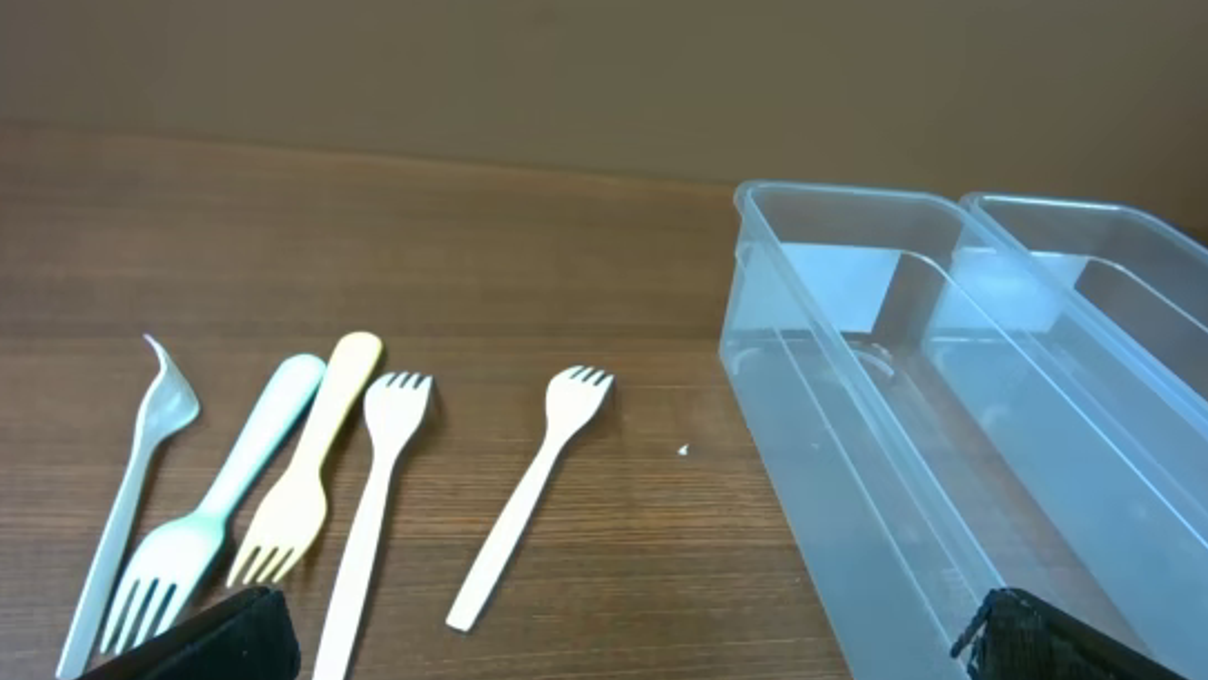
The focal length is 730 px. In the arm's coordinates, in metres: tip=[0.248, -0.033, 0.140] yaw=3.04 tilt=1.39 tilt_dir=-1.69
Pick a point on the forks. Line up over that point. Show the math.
Forks: at (308, 500)
Where the gripper would land: below the picture
Gap right in the picture ≈ -0.119 m
Gap up in the picture ≈ 0.141 m
Picture right, in the arm's axes = (cos(yaw), sin(yaw)) = (cos(3.04), sin(3.04)) = (-0.995, 0.101)
Picture up, in the arm's axes = (-sin(yaw), cos(yaw)) = (-0.101, -0.995)
Move = gap right × picture right + gap up × picture up = -0.119 × (-0.995, 0.101) + 0.141 × (-0.101, -0.995) = (0.104, -0.152) m
Goal = tip + move = (0.248, -0.033) + (0.104, -0.152) = (0.352, -0.185) m
Distance to move = √(0.104² + (-0.152)²) = 0.184 m
Already lined up (within 0.02 m)? 0.184 ≥ 0.02, so no
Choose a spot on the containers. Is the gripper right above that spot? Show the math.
Containers: at (975, 455)
Where the gripper would land: below the picture
Gap right in the picture ≈ 0.191 m
Gap up in the picture ≈ 0.218 m
Picture right, in the arm's axes = (cos(yaw), sin(yaw)) = (cos(3.04), sin(3.04)) = (-0.995, 0.101)
Picture up, in the arm's axes = (-sin(yaw), cos(yaw)) = (-0.101, -0.995)
Move = gap right × picture right + gap up × picture up = 0.191 × (-0.995, 0.101) + 0.218 × (-0.101, -0.995) = (-0.212, -0.198) m
Goal = tip + move = (0.248, -0.033) + (-0.212, -0.198) = (0.036, -0.231) m
Distance to move = √((-0.212)² + (-0.198)²) = 0.290 m
Lined up (within 0.02 m)? 0.290 ≥ 0.02, so no
